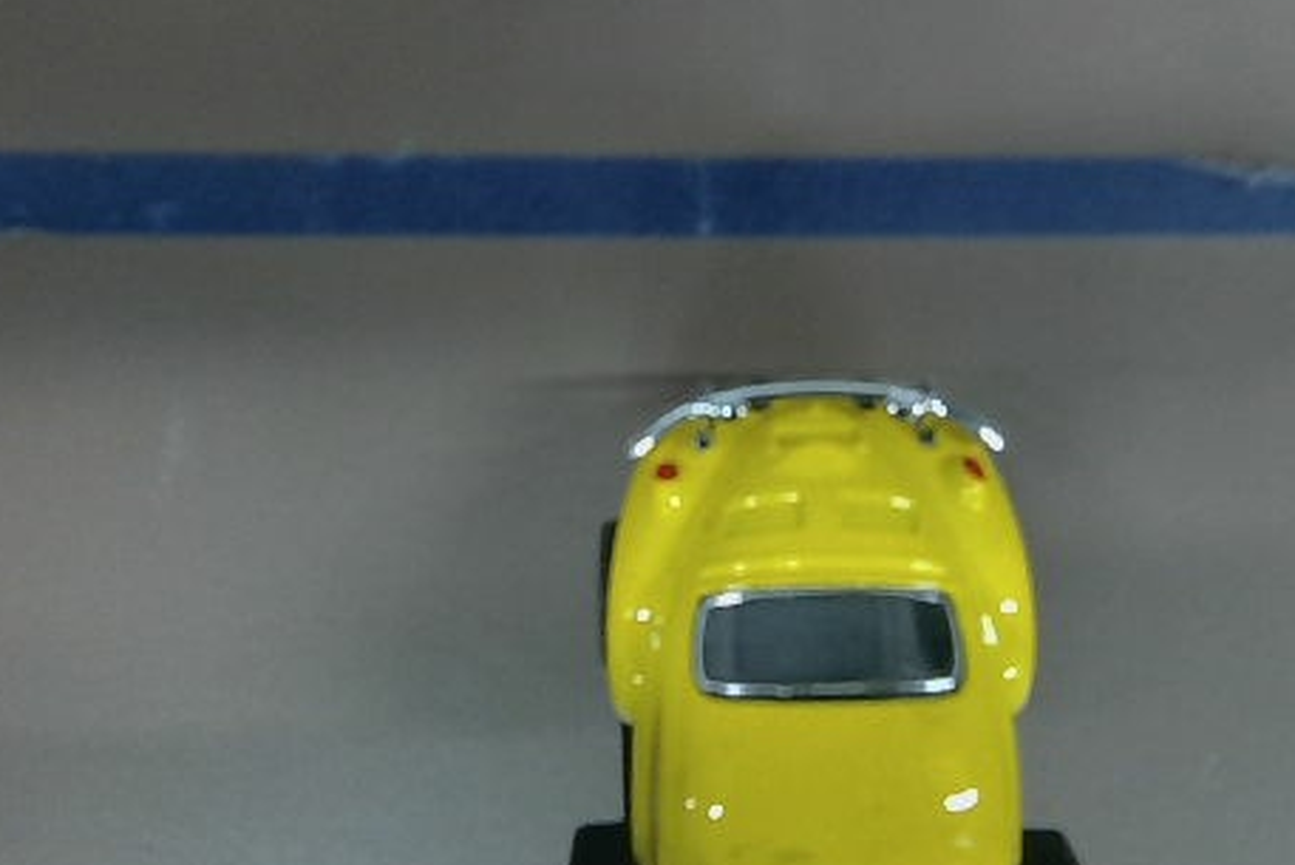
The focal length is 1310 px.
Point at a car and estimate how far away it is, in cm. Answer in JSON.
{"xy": [814, 560], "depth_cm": 14.1}
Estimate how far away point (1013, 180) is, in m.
0.164
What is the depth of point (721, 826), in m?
0.136
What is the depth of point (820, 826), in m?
0.135
